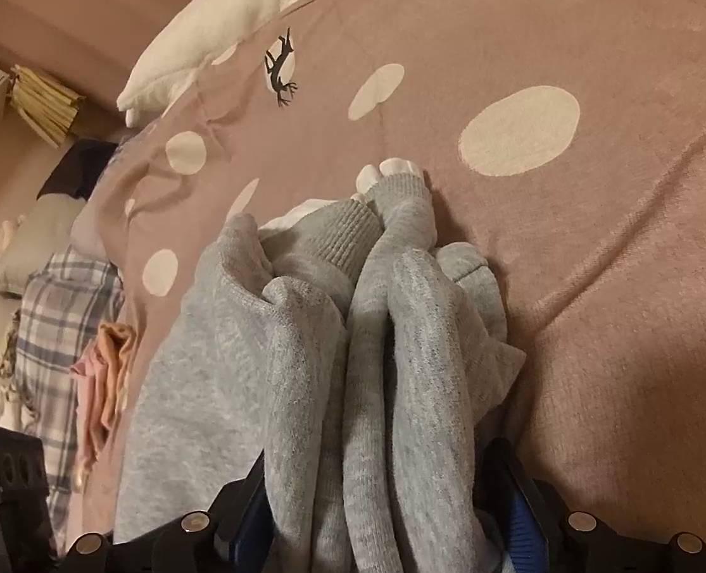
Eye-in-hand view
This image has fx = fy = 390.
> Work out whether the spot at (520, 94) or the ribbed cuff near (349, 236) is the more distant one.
The more distant is the spot at (520, 94).
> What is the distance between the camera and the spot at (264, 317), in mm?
It's roughly 95 mm from the lens.
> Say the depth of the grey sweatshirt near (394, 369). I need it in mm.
It's roughly 96 mm from the lens.
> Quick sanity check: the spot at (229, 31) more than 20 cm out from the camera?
yep
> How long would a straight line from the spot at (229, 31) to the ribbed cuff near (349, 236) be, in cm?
Best guess: 55.0 cm.
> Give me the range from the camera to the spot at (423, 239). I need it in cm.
Roughly 14.5 cm from the viewpoint.
